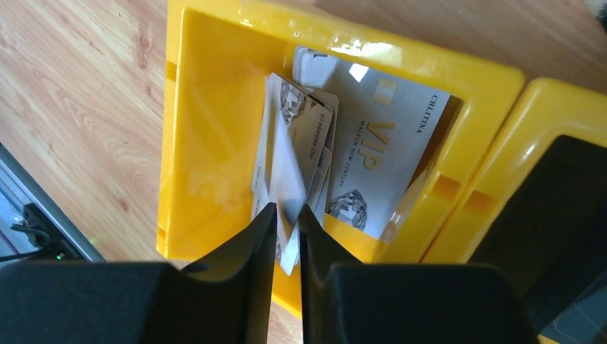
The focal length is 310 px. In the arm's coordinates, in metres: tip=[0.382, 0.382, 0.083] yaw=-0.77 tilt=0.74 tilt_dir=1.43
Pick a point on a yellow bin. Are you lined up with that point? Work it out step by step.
Yellow bin: at (232, 41)
Going straight down, the gripper lands at: (290, 209)
Gap right in the image ≈ -0.024 m
Gap up in the image ≈ 0.077 m
Image right, in the arm's axes = (cos(yaw), sin(yaw)) = (cos(-0.77), sin(-0.77)) = (0.718, -0.696)
Image up, in the arm's axes = (-sin(yaw), cos(yaw)) = (0.696, 0.718)
Move = gap right × image right + gap up × image up = -0.024 × (0.718, -0.696) + 0.077 × (0.696, 0.718) = (0.036, 0.072) m
New position = tip + move = (0.382, 0.382) + (0.036, 0.072) = (0.418, 0.454) m
Distance to move = √(0.036² + 0.072²) = 0.080 m
Lined up (within 0.02 m)? 0.080 ≥ 0.02, so no
